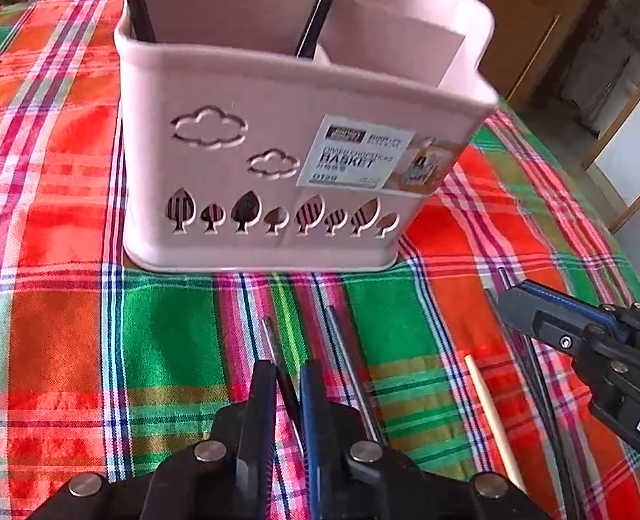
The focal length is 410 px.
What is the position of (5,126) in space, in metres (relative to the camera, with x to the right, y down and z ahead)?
(-0.202, -0.089, 0.194)

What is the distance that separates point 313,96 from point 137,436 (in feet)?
0.455

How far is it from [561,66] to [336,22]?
3.409m

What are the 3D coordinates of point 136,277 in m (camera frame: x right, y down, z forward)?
(-0.082, 0.008, 0.168)

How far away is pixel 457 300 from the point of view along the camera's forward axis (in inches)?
8.88

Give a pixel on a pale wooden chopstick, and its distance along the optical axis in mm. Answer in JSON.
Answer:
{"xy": [493, 419], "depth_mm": 183}

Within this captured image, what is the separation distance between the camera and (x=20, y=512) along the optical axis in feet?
0.315

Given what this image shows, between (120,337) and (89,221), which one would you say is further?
(89,221)

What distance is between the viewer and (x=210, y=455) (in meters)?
0.074

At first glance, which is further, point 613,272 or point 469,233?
point 613,272

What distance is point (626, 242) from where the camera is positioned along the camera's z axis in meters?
0.810

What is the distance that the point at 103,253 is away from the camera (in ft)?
0.559

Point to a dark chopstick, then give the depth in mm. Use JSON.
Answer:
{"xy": [272, 340], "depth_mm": 175}

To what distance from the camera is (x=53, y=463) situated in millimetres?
113

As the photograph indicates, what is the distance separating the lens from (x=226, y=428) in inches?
3.39

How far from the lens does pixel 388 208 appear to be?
187 mm

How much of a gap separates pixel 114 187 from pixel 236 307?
0.096 metres

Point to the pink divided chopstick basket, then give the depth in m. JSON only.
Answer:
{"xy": [289, 123], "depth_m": 0.134}

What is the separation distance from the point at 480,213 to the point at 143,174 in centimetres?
23.4
